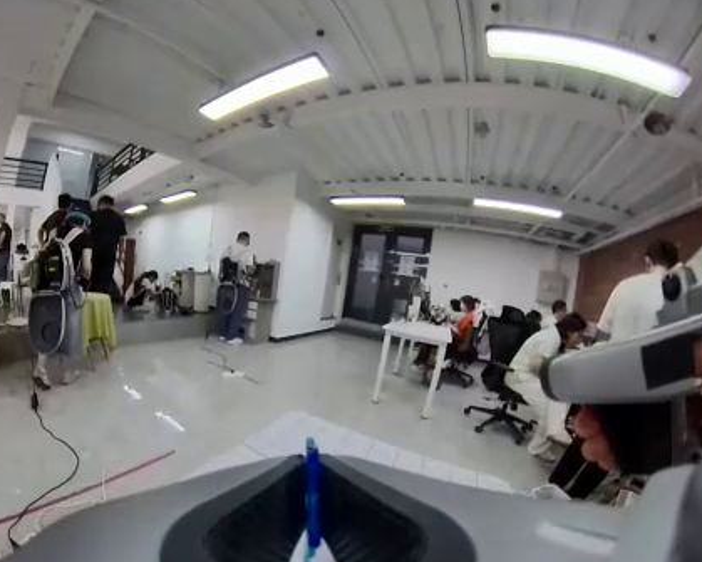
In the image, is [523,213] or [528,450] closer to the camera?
[528,450]

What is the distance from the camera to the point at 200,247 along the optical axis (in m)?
4.45

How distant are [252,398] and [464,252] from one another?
4.79 metres

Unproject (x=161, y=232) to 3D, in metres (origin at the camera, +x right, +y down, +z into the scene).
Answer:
(-4.210, -1.309, 4.862)

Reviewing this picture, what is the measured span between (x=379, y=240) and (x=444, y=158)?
254.9 cm

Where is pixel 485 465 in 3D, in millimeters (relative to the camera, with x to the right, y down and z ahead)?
(1066, 1293, 1502)

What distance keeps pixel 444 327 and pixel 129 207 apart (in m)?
7.10

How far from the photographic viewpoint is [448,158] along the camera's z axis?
323.7 cm

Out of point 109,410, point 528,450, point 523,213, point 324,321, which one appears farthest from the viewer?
point 324,321

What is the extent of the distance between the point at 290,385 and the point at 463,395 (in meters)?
2.18

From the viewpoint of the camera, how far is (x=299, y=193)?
4.08 meters

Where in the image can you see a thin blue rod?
(310, 499)

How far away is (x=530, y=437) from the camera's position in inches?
77.93

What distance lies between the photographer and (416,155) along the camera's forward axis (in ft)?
10.83

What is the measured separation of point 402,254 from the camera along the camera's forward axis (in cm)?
543.3

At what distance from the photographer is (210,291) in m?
4.16

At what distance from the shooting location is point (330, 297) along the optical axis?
5471 millimetres

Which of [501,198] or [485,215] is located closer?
[501,198]
